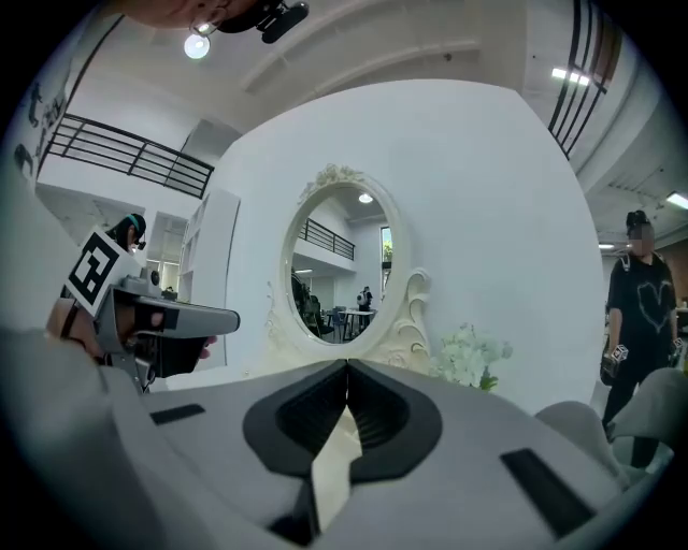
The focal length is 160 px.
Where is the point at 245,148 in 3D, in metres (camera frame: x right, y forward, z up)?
(-1.167, 1.414, 1.484)

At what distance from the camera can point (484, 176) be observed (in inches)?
13.48

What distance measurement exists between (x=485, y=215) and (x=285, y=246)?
699 millimetres

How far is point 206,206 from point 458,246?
1.489 metres

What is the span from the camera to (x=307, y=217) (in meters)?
0.650

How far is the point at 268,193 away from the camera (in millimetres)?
859

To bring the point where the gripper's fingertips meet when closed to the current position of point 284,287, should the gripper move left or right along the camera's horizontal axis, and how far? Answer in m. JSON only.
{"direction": "left", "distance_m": 0.248}

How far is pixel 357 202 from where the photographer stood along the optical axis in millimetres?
533

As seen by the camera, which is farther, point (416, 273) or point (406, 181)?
point (406, 181)

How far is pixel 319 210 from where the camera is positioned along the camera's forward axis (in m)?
0.626

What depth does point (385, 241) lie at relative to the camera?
465 mm

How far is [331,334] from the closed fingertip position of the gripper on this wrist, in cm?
45.0

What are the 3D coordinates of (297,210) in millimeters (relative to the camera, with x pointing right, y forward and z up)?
(-202, 622, 274)

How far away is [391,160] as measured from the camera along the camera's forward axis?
0.473 meters

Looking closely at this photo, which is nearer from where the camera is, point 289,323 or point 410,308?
point 410,308

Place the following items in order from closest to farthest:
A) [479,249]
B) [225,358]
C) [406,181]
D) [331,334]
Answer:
[479,249], [406,181], [331,334], [225,358]

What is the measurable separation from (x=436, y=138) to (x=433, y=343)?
0.647 m

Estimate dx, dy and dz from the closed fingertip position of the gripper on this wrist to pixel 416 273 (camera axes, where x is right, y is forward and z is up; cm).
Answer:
(17.7, 27.1, 6.2)

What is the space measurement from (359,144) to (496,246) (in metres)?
0.604

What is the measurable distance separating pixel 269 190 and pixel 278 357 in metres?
0.908

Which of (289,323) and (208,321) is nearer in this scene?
(208,321)

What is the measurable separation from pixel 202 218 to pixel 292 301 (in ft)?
3.274

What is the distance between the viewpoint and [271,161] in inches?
36.48

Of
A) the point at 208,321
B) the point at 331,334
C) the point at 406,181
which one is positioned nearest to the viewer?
the point at 208,321

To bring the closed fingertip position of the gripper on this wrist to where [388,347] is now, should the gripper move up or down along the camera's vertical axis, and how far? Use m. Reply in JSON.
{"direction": "down", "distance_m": 0.130}

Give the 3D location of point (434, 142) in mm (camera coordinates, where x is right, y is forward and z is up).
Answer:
(295, 414, 452)

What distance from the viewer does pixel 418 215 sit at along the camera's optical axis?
419mm
